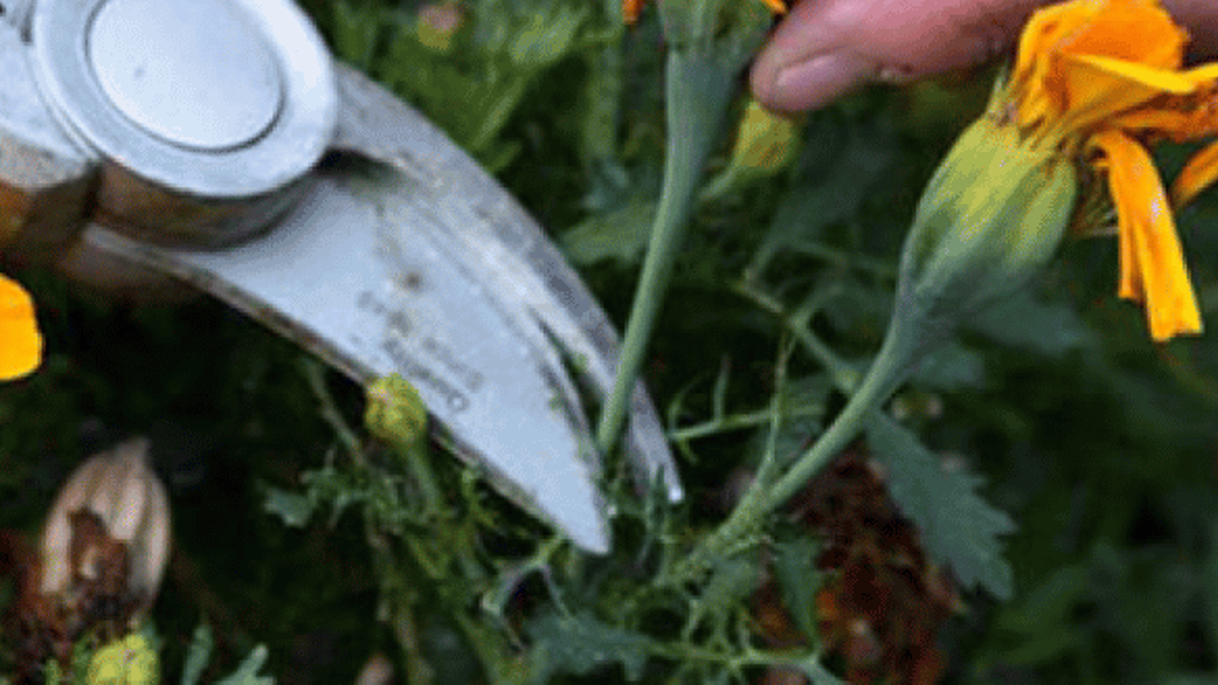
The maximum extent of the curved metal blade @ (407, 325) is roughly 6 cm.
The distance from the camera to the curved metal blade @ (407, 325) is 54 cm.
The width across the curved metal blade @ (407, 325) works out to 2 cm.
